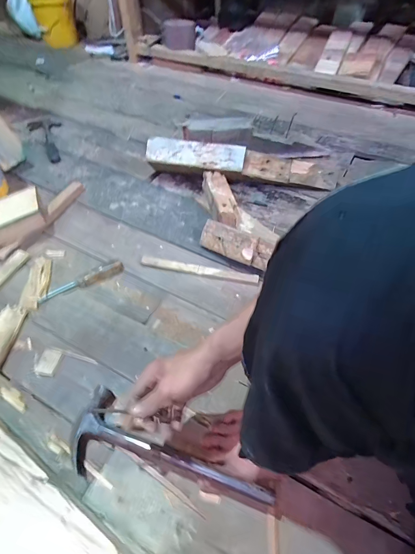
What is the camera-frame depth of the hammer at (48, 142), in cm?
112.6
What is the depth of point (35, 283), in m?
0.689
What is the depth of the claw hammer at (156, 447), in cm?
46.0
